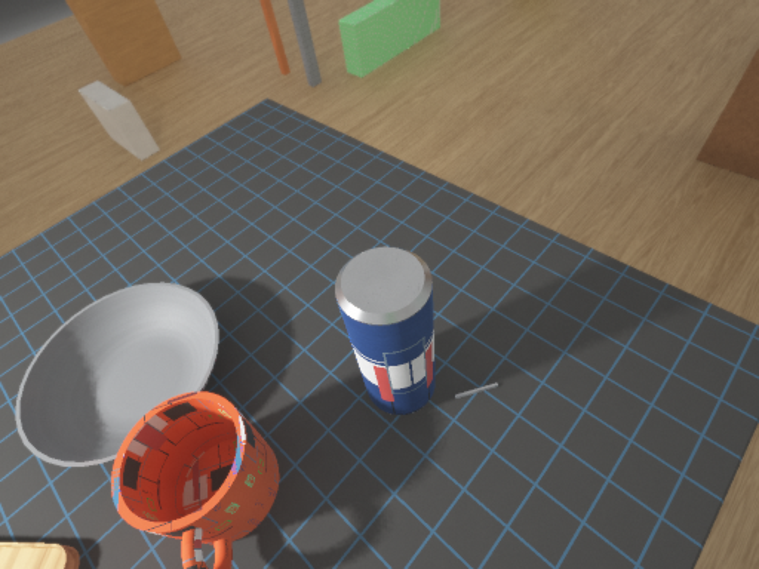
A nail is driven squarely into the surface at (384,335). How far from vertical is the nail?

90 degrees

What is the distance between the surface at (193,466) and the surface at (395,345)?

7.5 in

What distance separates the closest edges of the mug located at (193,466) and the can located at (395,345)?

3.0 in

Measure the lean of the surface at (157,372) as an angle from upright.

90 degrees

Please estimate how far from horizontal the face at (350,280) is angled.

1 degree

